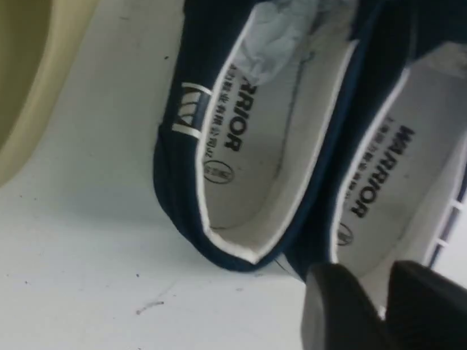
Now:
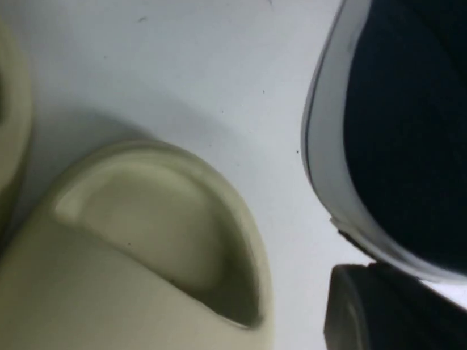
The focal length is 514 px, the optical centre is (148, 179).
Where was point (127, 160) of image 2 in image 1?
out of view
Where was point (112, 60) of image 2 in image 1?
out of view
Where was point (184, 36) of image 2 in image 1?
out of view
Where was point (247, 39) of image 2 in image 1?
out of view
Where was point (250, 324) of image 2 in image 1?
out of view
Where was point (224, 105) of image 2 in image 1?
out of view
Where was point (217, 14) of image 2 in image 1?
out of view
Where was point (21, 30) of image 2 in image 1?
out of view
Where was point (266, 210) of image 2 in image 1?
out of view
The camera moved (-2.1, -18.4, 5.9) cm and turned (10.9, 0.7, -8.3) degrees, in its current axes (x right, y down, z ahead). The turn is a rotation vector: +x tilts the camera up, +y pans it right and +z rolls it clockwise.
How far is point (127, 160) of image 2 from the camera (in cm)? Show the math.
In image 1: out of view, so can't triangulate
Depth by eye ≈ 17.8 cm
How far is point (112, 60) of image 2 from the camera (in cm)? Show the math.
In image 1: out of view, so can't triangulate
Depth by eye ≈ 19.8 cm
